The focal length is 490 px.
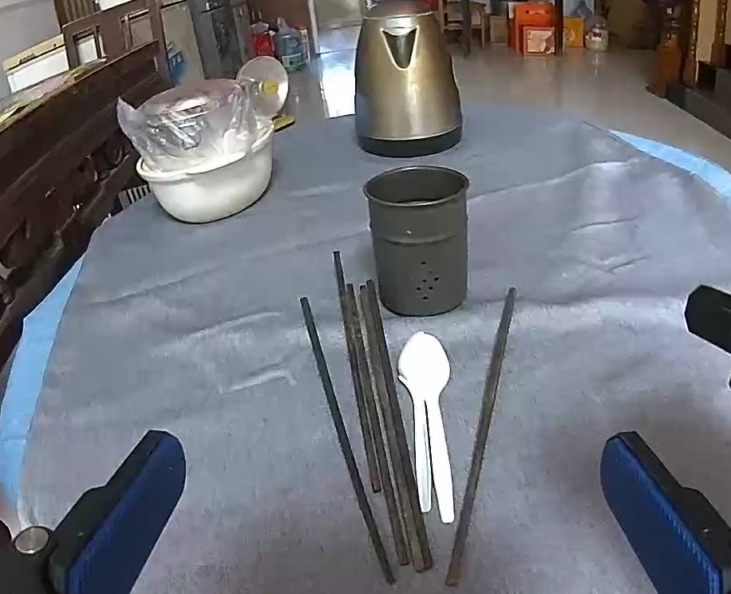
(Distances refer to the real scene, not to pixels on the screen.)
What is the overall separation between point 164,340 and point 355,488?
23.3cm

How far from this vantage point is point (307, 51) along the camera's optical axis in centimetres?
395.4

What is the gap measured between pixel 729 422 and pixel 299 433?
1.007 feet

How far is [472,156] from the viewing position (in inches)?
25.18

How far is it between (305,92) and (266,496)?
132.51 inches

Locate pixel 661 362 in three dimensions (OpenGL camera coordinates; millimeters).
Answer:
(224, -51, -322)

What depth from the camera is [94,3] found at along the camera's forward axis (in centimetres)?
208.9

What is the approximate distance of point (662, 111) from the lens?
96.41 inches

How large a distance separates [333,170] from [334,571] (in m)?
0.520

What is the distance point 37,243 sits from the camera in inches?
20.52

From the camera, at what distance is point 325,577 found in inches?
9.62

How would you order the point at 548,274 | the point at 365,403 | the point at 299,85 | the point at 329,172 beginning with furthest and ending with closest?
the point at 299,85 → the point at 329,172 → the point at 548,274 → the point at 365,403

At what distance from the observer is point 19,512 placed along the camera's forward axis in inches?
11.03

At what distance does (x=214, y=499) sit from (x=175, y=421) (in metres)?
0.079

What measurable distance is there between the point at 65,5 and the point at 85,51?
3.359ft

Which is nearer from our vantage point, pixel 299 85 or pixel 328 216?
pixel 328 216

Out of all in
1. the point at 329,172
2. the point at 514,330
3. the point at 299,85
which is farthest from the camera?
the point at 299,85

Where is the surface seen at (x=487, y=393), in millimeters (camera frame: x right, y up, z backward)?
(84, -67, -329)

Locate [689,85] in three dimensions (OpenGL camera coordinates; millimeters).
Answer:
(2088, 1380, -2464)

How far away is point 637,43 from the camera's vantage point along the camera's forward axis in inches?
147.82

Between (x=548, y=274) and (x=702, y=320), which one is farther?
(x=548, y=274)

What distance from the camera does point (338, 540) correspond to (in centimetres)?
26.2

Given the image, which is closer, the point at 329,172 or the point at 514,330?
the point at 514,330
